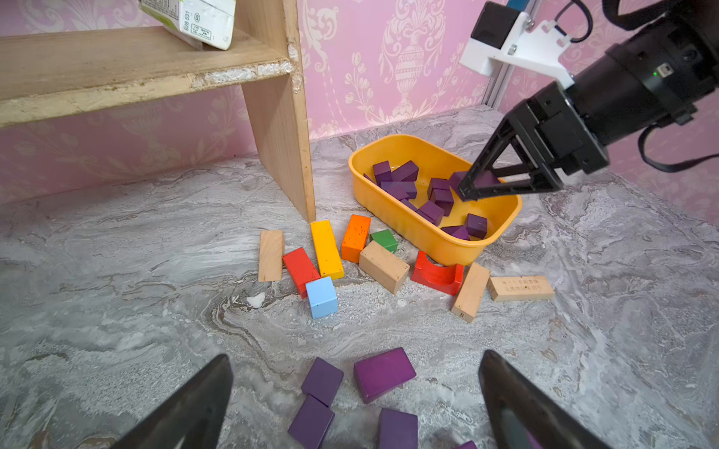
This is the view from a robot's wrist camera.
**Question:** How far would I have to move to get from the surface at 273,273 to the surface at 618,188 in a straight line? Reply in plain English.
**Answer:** The distance of the surface at 273,273 from the surface at 618,188 is about 655 mm.

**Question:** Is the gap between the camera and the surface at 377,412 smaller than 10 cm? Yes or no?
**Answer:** No.

